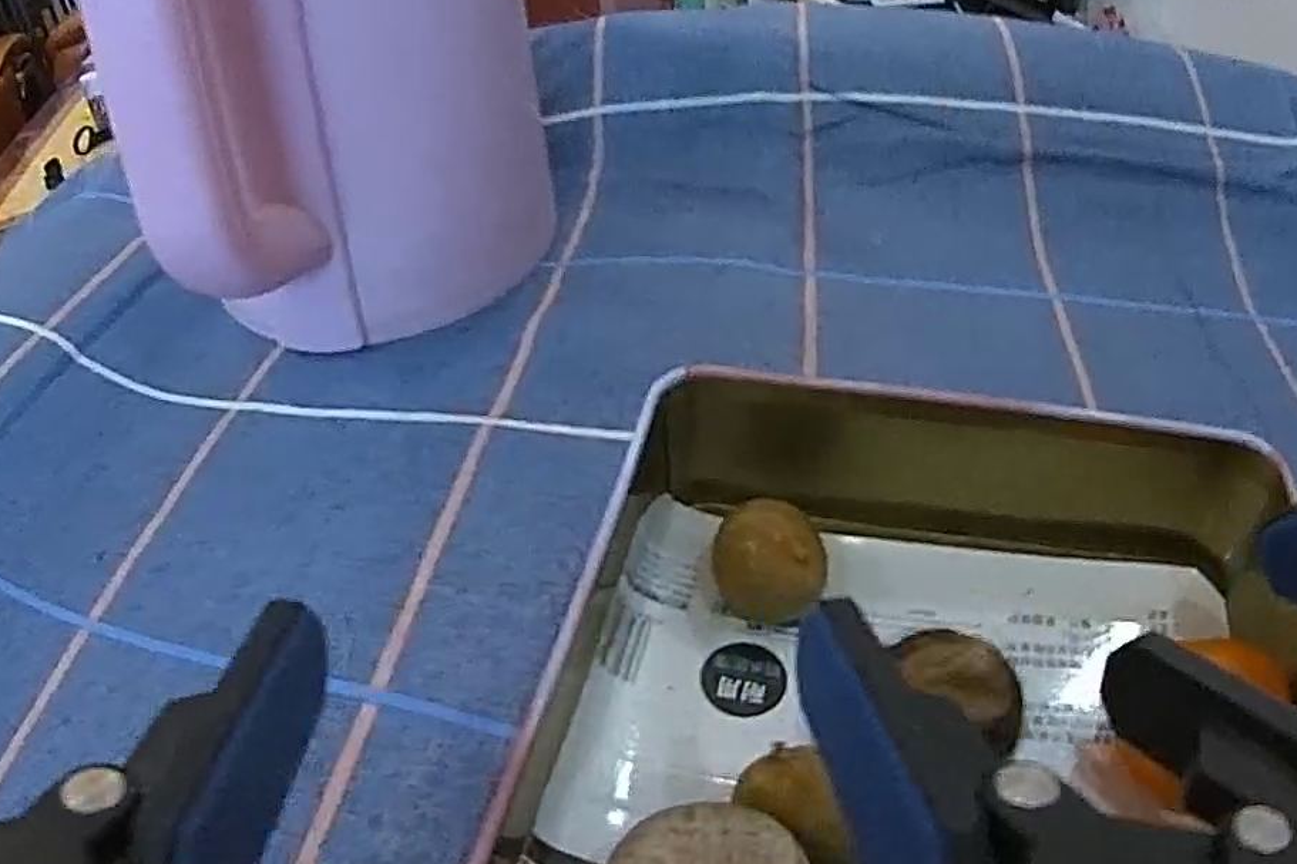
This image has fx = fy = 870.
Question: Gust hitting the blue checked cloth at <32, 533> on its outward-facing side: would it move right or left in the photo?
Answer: right

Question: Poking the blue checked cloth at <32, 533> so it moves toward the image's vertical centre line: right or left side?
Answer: left

